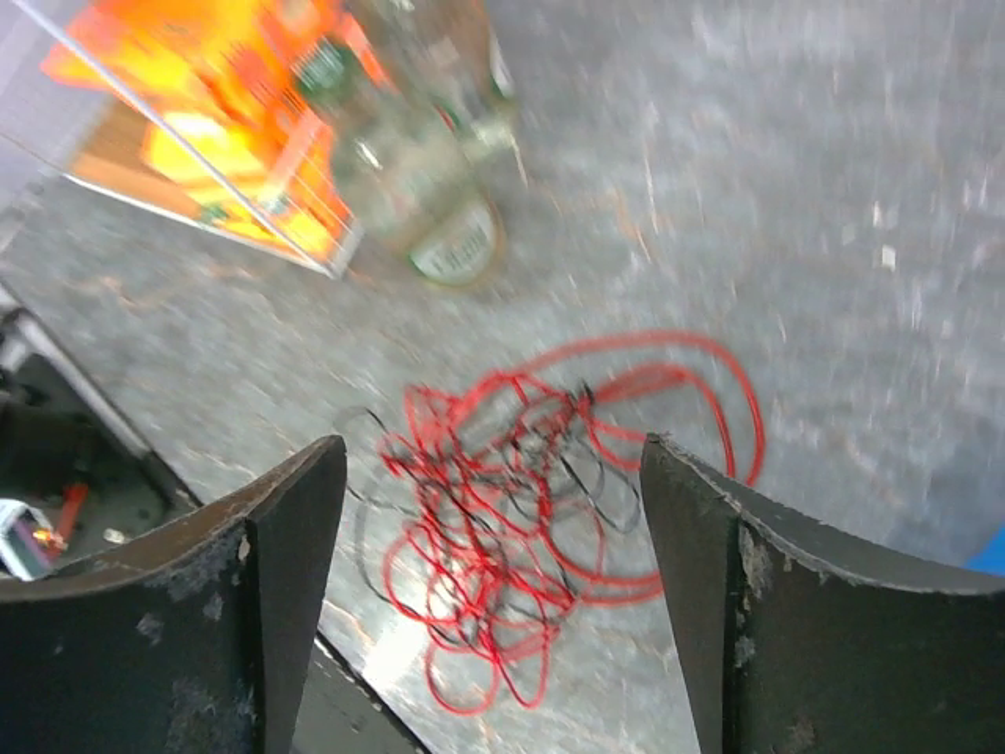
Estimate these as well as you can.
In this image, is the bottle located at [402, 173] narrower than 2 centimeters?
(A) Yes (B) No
B
